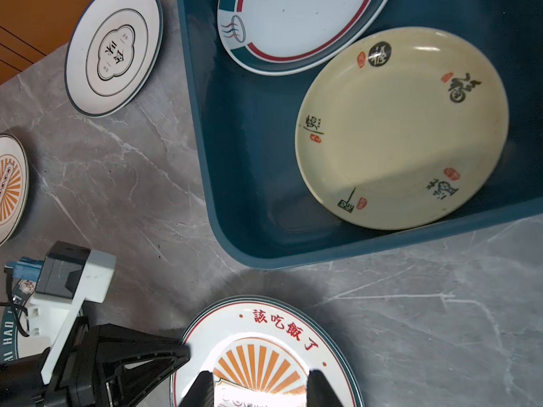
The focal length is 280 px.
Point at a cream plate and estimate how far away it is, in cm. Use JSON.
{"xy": [399, 128], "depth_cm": 23.2}
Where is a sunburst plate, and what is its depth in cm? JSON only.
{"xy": [258, 329], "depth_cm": 25.3}
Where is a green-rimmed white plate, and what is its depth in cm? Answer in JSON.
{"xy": [297, 27], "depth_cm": 27.0}
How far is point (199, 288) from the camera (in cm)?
30.1
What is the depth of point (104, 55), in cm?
39.3
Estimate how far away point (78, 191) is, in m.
0.395
